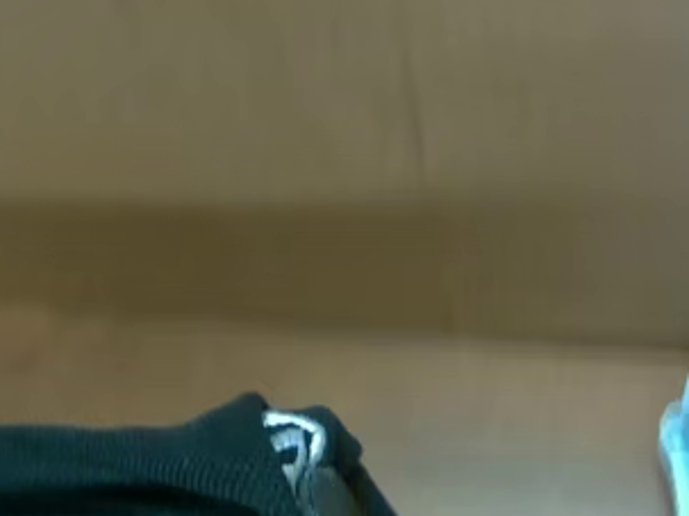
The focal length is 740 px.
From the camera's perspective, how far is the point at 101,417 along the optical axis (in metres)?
0.663

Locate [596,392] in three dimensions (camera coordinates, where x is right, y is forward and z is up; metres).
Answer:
(0.193, 0.587, -0.103)

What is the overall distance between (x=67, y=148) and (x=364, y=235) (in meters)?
0.213

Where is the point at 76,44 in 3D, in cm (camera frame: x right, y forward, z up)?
(-14.9, 39.4, 11.8)

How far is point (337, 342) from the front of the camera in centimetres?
66.1

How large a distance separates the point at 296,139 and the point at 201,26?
0.311 feet

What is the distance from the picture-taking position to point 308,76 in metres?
0.390

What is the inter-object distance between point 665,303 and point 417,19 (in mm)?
300

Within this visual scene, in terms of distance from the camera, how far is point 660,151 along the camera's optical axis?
1.314 ft

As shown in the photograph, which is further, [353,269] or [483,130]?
[353,269]

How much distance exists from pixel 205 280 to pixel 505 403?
26.4cm

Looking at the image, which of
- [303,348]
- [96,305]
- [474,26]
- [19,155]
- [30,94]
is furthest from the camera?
[96,305]

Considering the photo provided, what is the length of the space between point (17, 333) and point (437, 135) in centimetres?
53.3

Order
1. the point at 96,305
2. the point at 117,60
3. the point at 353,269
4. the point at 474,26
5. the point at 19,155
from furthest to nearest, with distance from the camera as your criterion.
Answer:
the point at 96,305, the point at 353,269, the point at 19,155, the point at 117,60, the point at 474,26

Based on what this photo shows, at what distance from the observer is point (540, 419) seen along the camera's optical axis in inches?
22.92

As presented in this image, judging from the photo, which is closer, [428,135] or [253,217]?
[428,135]

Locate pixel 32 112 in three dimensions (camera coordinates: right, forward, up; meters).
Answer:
(-0.200, 0.456, 0.093)

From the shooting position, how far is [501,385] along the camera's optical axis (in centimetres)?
60.7

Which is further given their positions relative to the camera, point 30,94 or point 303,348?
point 303,348

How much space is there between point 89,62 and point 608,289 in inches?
14.61

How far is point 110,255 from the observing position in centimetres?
61.3

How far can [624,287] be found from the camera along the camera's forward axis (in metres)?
0.519

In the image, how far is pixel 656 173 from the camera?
415 millimetres
